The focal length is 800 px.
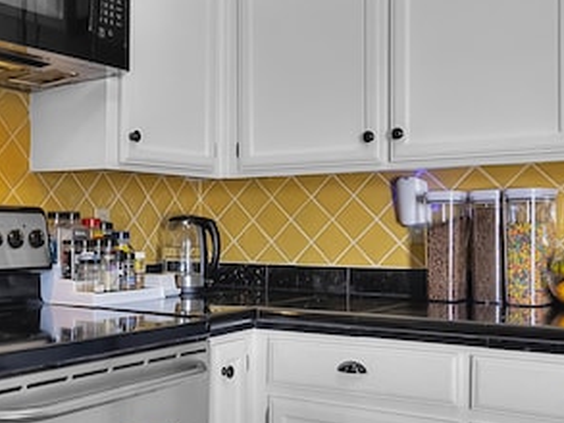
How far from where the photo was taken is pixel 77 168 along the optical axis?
2212 mm

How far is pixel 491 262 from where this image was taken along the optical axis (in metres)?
2.38

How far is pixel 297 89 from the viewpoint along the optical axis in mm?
2531

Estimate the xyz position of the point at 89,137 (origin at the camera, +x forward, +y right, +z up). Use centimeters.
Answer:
(219, -54, 21)

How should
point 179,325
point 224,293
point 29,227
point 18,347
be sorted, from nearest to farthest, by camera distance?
point 18,347, point 179,325, point 29,227, point 224,293

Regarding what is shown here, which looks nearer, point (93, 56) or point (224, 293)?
point (93, 56)

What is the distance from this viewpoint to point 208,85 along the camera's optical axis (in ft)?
8.40

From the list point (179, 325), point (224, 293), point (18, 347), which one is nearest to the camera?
point (18, 347)

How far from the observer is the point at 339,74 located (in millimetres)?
2464

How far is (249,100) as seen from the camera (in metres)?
2.61

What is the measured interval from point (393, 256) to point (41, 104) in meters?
1.21

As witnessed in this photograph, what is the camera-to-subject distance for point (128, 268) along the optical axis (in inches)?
91.1

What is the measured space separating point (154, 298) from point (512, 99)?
112 cm

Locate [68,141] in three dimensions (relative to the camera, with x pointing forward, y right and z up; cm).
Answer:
(222, -61, 20)

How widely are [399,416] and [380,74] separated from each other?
0.98m

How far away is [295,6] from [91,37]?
80 cm

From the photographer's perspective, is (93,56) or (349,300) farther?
(349,300)

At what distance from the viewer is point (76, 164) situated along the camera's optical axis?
7.24 ft

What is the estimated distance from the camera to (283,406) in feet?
7.03

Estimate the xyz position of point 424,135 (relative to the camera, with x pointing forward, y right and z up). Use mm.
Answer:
(2338, 389, 212)

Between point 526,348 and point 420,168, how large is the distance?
670 millimetres

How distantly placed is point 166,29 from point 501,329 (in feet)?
4.12
